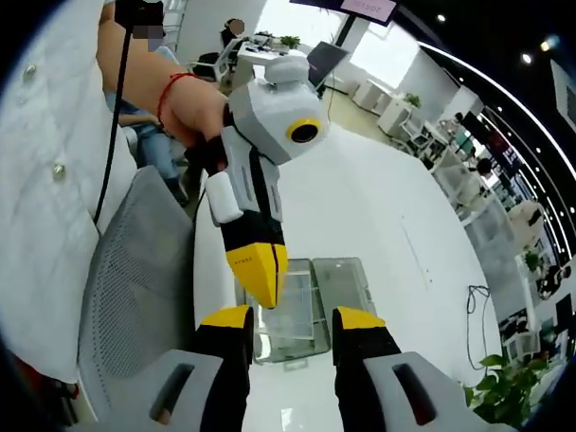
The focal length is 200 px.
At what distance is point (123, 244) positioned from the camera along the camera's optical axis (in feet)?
0.608

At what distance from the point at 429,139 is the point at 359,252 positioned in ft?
11.887

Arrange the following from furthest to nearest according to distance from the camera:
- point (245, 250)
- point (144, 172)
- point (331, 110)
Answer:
point (331, 110) > point (144, 172) > point (245, 250)

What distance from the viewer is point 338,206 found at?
509 mm

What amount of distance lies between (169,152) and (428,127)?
12.315ft

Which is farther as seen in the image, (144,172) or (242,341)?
(144,172)

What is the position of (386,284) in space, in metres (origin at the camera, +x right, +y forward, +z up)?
(0.227, 0.406, -0.159)

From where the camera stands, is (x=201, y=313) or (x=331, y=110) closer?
(x=201, y=313)

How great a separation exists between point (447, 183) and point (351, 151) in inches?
62.14

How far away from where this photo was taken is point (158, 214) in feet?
0.835

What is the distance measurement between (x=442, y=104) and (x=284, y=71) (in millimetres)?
7071

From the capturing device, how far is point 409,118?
283.4 cm

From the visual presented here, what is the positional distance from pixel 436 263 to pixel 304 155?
559mm

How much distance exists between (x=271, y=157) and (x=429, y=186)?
1.025 metres

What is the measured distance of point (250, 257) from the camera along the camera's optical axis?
0.124 meters

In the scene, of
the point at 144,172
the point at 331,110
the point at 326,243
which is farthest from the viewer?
the point at 331,110

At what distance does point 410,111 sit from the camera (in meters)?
2.808

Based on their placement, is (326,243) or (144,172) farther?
(326,243)

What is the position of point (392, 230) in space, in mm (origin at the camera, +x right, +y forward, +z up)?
(305, 527, -42)

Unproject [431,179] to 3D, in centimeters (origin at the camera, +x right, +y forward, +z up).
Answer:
(83.1, 93.4, 21.7)

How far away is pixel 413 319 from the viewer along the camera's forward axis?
365 mm

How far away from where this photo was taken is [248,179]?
0.457 feet

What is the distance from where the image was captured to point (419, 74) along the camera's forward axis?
3572 millimetres
